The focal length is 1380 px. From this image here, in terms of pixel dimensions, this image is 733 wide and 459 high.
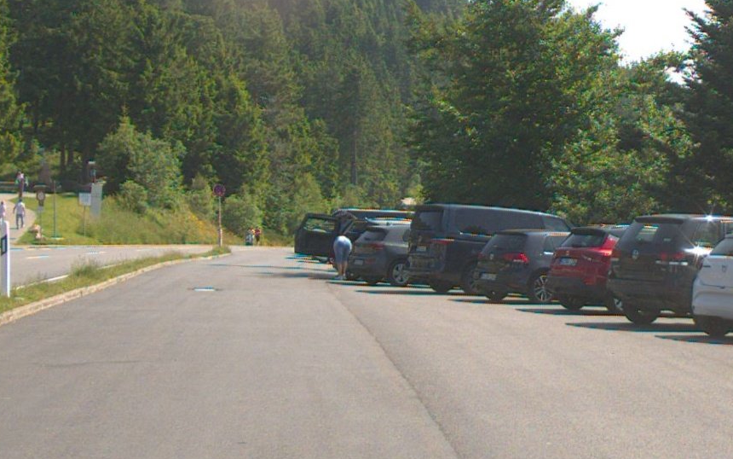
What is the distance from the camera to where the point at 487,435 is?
9.43 metres

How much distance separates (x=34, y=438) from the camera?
938cm

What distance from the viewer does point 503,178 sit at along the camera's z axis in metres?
40.4

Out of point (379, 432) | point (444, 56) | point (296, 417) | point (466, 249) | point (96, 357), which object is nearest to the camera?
point (379, 432)

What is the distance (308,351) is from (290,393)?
11.3 ft

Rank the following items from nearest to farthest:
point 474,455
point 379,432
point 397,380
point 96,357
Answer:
point 474,455, point 379,432, point 397,380, point 96,357

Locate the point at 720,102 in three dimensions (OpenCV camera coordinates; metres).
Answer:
(8.38, -2.85, 31.99)

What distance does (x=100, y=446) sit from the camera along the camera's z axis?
9.08 metres

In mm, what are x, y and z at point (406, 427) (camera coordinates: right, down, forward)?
(290, 1339, 9847)

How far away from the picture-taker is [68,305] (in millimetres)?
22195

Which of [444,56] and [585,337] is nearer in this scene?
[585,337]

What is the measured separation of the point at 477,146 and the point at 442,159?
3943 mm

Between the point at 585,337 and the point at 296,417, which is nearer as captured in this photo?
the point at 296,417

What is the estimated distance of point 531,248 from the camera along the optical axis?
87.6 feet

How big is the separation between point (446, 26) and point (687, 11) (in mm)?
17503

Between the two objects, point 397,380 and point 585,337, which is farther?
point 585,337

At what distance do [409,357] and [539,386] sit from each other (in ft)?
8.58

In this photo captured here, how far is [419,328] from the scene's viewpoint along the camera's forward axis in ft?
60.5

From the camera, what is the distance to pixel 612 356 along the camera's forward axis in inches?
608

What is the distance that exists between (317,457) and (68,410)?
9.38ft

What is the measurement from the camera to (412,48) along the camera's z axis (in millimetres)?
50491

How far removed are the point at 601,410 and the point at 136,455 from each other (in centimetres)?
390

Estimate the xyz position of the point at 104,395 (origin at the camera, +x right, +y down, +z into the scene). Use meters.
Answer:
(-2.15, 1.30, 11.61)
